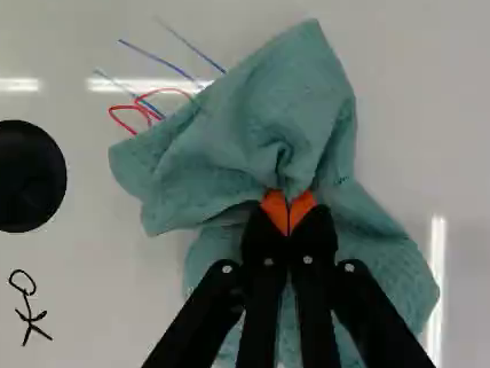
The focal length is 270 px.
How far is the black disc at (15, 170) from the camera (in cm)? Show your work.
Physical size ≈ 9.1 cm
Edge pixels: (15, 119), (15, 232)
Size in pixels = 232 − 119 = 113 px
Depth = focal length × physical size ÷ size in pixels = 270 × 9.1 ÷ 113 = 21.7 cm
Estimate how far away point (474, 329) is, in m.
0.215
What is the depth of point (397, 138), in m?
0.213
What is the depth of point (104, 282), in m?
0.220
